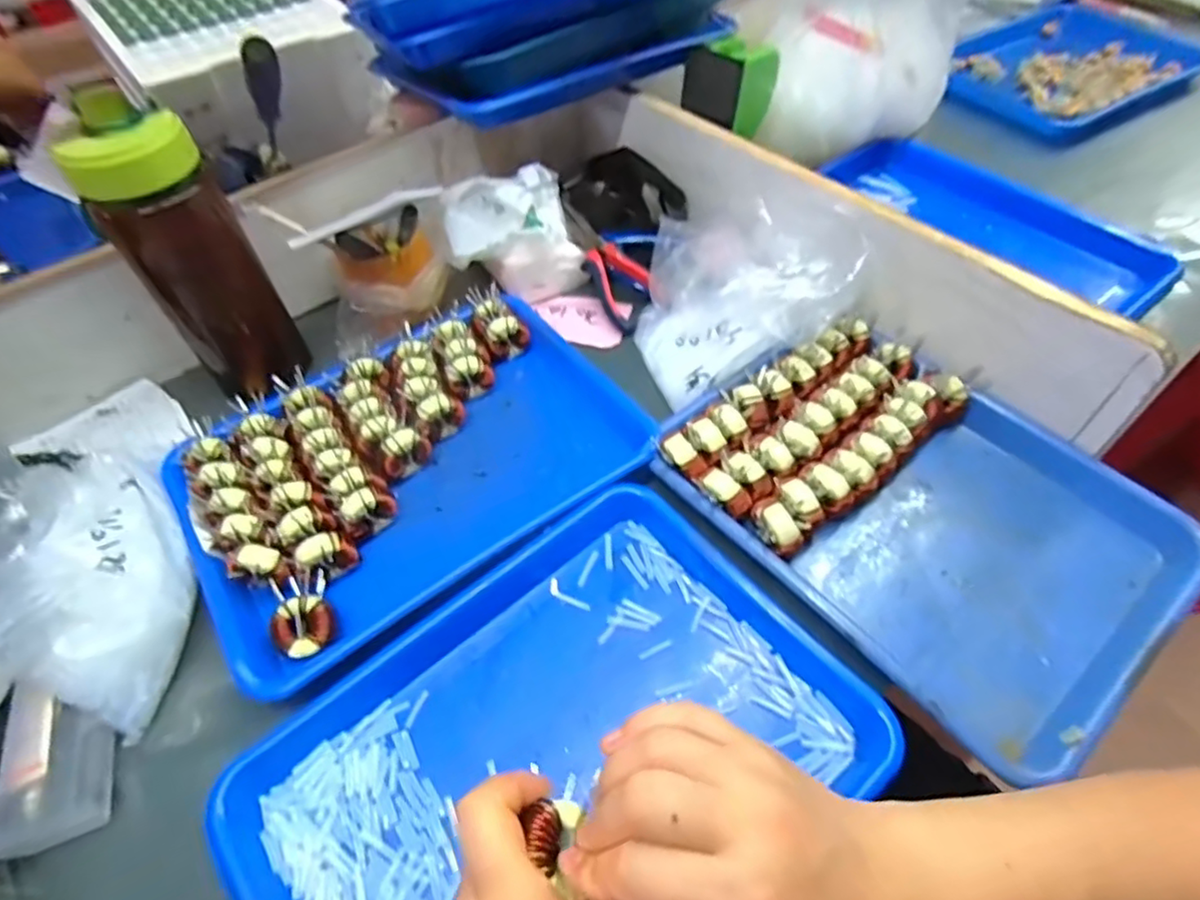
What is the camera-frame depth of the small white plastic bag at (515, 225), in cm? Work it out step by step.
Opposite edges: (490, 177), (533, 305)
Physical size across the line of sight ≈ 13.1 cm
Size in pixels = √((533 − 490)² + (305 − 177)²) = 135 px
Focal length ≈ 640 px
Depth = focal length × physical size / size in pixels = 640 × 13.1 / 135 = 62.1 cm
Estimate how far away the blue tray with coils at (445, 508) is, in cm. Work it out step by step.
Opposite edges: (223, 655), (624, 392)
Physical size across the line of sight ≈ 37.6 cm
Size in pixels = √((624 − 223)² + (655 − 392)²) = 480 px
Depth = focal length × physical size / size in pixels = 640 × 37.6 / 480 = 50.1 cm
